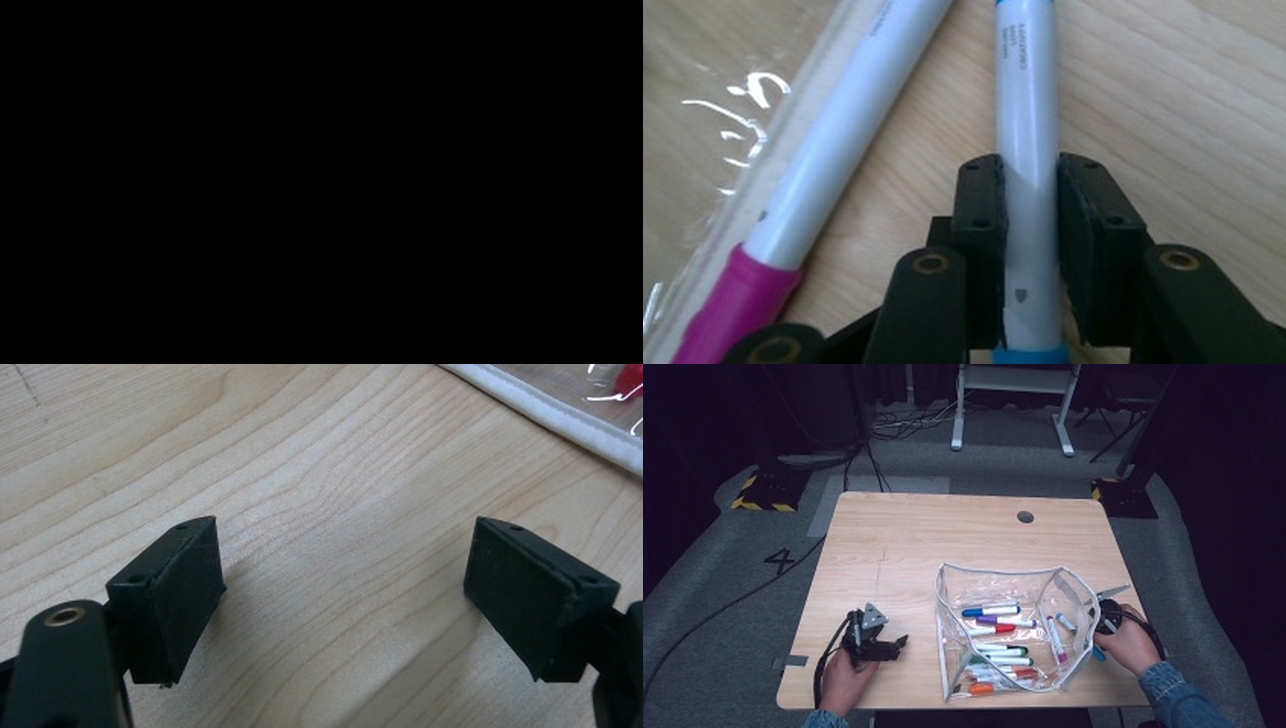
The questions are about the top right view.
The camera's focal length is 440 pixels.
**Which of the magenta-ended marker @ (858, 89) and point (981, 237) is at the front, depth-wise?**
point (981, 237)

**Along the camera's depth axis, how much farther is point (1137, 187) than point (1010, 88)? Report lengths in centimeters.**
2.2

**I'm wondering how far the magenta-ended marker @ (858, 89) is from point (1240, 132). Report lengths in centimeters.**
9.5

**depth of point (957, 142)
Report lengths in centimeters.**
11.7

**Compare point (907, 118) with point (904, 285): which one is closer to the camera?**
point (904, 285)

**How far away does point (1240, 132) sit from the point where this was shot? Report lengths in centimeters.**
10.5

